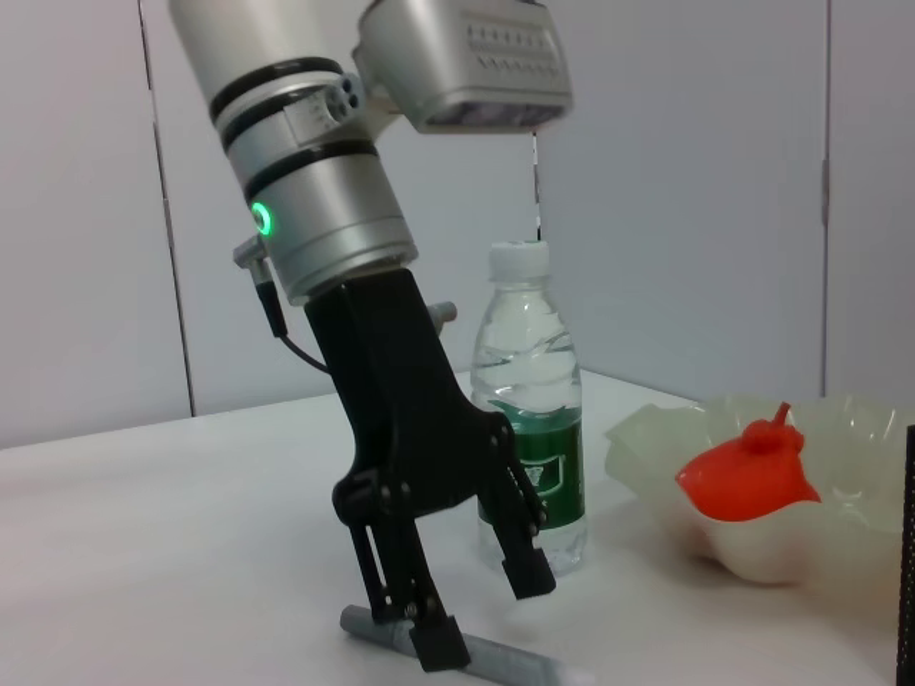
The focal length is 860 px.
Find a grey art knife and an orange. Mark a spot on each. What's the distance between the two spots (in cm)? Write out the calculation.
Grey art knife: pixel (488, 659), depth ~ 38.0 cm
Orange: pixel (748, 472), depth ~ 45.8 cm
Gap across the image ~ 15.6 cm
Depth gap = 45.8 - 38.0 = 7.8 cm
Distance = sqrt(gap across the image**2 + depth gap**2) = sqrt(15.6**2 + 7.8**2) = 17.4 cm
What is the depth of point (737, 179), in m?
0.73
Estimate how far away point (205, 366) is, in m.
0.89
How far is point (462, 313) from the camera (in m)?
1.00
